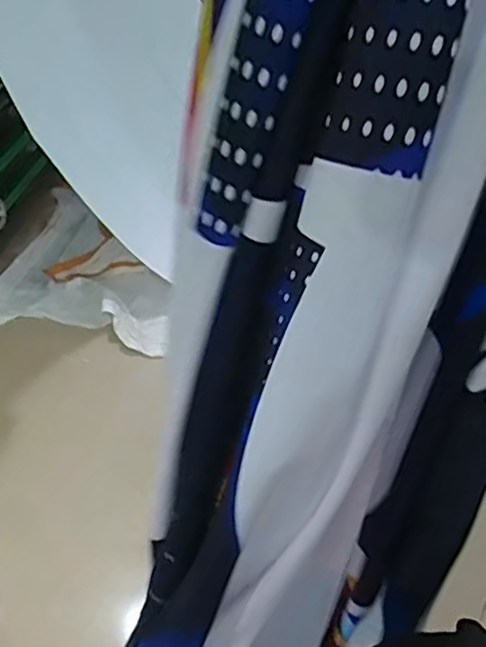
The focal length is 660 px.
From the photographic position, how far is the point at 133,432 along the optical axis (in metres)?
1.444

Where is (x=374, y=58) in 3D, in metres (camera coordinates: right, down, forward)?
(0.052, -0.105, 0.284)

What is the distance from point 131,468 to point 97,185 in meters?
0.628

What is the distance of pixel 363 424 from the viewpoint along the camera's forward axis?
407 millimetres

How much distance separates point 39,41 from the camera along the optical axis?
120.5 cm

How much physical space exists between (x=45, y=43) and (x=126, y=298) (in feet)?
1.783

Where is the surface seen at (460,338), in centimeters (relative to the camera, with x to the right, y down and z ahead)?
(14.5, 1.2, 46.0)

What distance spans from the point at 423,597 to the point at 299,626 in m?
0.114

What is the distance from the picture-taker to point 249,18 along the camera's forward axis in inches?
11.44

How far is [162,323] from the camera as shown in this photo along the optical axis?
1398 mm

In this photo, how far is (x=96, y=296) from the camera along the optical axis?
4.966ft

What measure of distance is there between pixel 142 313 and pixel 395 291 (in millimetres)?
1153

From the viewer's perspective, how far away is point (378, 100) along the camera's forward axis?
0.942 ft

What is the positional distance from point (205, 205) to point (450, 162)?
11.4 centimetres

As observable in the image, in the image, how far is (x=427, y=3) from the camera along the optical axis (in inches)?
10.71

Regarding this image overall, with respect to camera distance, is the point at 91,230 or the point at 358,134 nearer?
the point at 358,134

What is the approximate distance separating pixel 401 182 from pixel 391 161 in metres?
0.011

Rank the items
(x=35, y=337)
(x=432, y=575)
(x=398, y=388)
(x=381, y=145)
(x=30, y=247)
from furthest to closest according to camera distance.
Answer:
(x=30, y=247) > (x=35, y=337) > (x=432, y=575) > (x=398, y=388) > (x=381, y=145)

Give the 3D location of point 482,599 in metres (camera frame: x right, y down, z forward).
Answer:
(0.346, 0.403, 0.949)

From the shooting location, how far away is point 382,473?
57.5cm

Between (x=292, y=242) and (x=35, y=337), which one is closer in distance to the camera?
(x=292, y=242)

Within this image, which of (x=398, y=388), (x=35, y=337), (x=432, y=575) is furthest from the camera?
(x=35, y=337)
